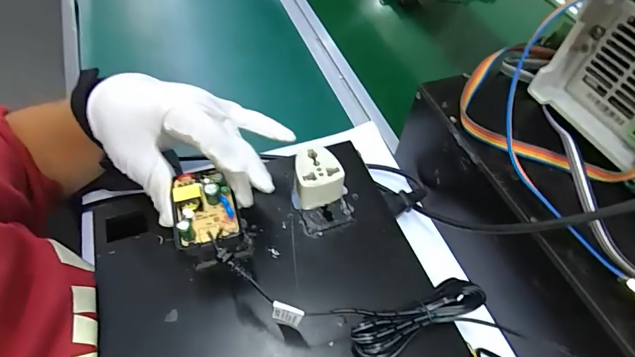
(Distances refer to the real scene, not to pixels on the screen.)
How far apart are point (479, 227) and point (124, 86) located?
0.914ft

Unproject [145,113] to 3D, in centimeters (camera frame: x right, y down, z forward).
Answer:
(-11.1, -4.2, 24.6)

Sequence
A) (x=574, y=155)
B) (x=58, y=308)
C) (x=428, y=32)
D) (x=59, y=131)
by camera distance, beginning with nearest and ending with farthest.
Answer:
1. (x=58, y=308)
2. (x=574, y=155)
3. (x=59, y=131)
4. (x=428, y=32)

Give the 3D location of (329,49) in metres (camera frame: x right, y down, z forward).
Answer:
(0.017, -0.190, 0.558)

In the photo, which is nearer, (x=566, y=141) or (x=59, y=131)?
(x=566, y=141)

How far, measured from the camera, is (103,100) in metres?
0.261

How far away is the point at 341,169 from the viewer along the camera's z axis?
29.5 centimetres

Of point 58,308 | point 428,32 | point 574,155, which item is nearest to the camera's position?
point 58,308

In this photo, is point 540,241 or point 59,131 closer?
point 540,241

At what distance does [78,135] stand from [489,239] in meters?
0.340

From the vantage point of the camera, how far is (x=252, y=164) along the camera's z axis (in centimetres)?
26.9

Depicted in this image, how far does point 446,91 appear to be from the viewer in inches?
12.83

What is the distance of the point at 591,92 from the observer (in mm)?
282

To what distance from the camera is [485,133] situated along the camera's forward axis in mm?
290

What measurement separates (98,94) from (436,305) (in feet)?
0.897

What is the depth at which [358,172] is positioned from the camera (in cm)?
34.1

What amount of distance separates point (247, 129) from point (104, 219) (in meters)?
0.136

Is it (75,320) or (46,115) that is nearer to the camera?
(75,320)

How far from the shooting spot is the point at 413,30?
57.25 inches

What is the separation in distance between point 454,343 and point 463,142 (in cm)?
14.9

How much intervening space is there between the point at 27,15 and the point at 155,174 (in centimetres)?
77.1

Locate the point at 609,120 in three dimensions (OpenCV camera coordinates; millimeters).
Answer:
(211, -42, 274)

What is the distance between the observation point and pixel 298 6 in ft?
2.078
